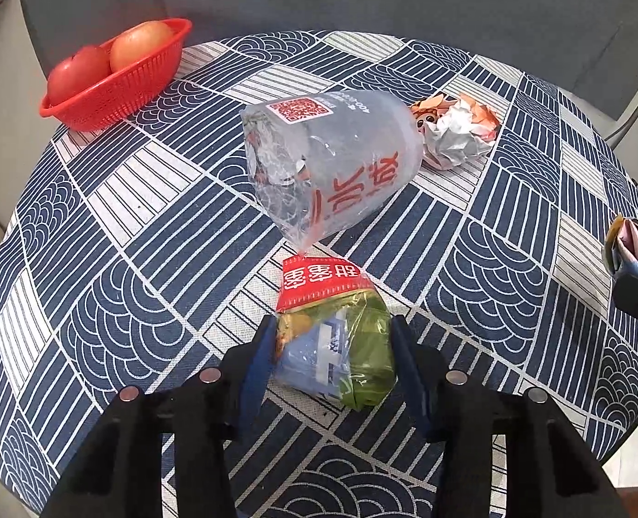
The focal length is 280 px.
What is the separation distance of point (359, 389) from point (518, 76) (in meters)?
0.530

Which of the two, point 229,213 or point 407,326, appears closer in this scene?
point 407,326

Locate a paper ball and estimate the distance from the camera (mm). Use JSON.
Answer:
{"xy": [457, 133], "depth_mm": 158}

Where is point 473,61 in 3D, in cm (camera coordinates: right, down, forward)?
(23.4, -30.5, 31.4)

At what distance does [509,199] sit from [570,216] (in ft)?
0.270

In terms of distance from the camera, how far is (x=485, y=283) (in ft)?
0.514

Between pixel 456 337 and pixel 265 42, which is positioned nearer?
pixel 456 337

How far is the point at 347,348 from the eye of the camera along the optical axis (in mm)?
105

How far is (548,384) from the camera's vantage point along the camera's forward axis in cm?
12.4

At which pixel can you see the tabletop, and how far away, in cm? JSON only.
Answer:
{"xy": [496, 239], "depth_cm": 17.2}

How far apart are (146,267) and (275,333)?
10.0cm

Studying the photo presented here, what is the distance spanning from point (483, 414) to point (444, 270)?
11.3 centimetres

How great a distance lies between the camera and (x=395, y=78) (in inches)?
10.39

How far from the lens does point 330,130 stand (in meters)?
0.114

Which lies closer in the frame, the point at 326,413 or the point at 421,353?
the point at 421,353

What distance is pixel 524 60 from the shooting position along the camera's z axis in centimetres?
31.1

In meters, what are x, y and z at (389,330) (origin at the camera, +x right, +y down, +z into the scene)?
(0.029, 0.030, 0.112)

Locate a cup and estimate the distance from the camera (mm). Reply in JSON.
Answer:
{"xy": [330, 165], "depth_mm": 114}

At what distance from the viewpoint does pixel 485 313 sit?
0.484 feet

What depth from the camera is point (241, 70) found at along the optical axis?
26.0 cm

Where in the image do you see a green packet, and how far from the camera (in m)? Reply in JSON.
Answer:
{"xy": [335, 341], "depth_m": 0.107}
